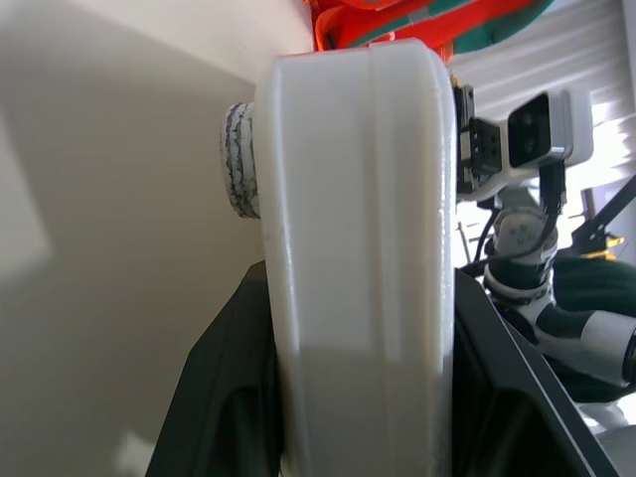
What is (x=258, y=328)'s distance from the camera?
0.066 m

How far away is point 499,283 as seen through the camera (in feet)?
1.360

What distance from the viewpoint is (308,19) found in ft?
1.236

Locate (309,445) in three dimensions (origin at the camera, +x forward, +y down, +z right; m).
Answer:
(0.064, 0.034, -0.001)

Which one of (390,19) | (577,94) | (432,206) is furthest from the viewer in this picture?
(390,19)

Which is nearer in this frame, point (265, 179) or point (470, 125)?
point (265, 179)

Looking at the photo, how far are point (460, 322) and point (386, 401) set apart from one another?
0.019m

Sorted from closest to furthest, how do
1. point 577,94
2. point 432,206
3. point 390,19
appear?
point 432,206
point 577,94
point 390,19

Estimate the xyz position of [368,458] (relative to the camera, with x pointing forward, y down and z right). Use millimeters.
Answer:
(63, 36, 8)

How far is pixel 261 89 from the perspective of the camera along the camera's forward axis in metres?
0.063

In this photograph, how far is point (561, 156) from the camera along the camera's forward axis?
0.781 ft

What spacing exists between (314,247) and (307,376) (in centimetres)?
2.1

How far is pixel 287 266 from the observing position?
6.1 centimetres

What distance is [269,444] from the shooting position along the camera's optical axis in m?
0.061

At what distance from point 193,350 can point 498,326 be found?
51 millimetres

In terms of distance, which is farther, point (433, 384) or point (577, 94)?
point (577, 94)

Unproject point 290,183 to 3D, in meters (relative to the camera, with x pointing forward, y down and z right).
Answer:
(0.060, -0.009, -0.004)

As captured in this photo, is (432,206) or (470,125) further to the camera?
(470,125)

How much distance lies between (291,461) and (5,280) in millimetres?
62

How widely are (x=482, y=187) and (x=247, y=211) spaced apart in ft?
0.811

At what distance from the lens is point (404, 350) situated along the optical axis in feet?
0.197

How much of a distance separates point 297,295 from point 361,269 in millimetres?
11

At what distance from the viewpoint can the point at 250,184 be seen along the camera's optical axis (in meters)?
0.071
